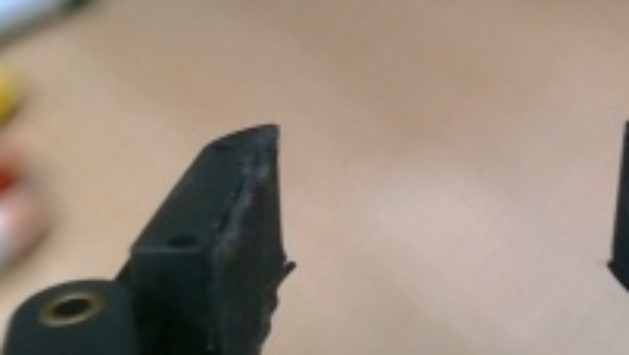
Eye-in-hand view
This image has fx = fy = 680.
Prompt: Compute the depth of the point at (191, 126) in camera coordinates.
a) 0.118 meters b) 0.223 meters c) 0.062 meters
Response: b

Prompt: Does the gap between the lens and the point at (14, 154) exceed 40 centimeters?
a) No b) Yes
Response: a

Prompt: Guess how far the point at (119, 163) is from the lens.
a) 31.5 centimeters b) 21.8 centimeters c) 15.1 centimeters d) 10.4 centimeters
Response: b

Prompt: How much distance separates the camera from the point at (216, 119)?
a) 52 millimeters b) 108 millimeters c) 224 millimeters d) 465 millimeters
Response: c

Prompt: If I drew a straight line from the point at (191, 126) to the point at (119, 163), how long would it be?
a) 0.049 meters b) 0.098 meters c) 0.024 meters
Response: c

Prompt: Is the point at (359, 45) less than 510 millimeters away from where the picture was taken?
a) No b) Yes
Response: b

